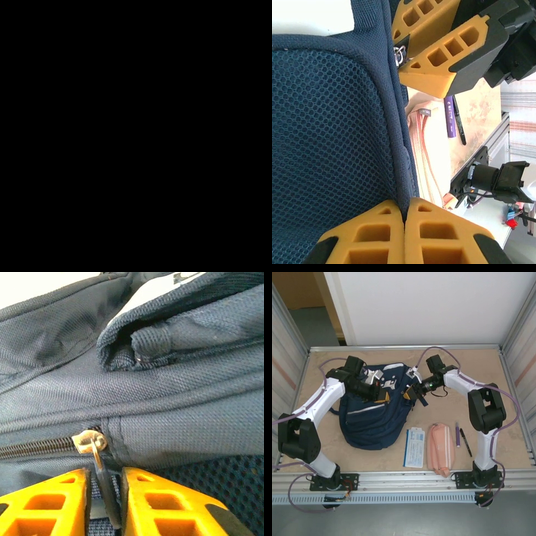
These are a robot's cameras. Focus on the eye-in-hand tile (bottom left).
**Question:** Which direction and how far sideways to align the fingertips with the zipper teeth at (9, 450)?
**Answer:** left 47 millimeters

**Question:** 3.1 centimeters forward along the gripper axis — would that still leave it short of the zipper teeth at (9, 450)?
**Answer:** no

